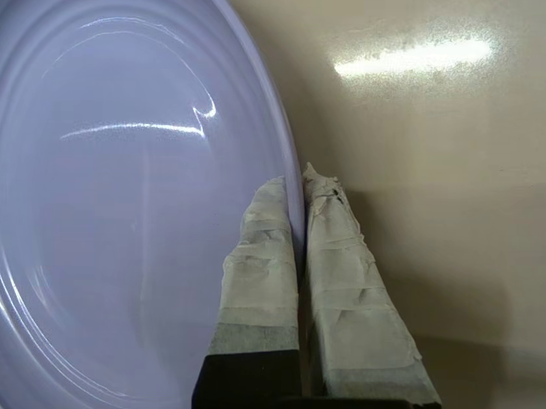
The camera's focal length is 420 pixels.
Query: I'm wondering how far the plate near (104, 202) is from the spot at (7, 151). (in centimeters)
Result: approximately 6.1 centimeters
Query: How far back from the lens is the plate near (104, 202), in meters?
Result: approximately 0.185 meters
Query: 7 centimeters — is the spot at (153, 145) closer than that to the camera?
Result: no
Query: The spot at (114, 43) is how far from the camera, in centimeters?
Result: approximately 17.0 centimeters
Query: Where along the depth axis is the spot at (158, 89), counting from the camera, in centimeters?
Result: approximately 16.7 centimeters
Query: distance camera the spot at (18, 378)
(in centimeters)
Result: approximately 19.2 centimeters
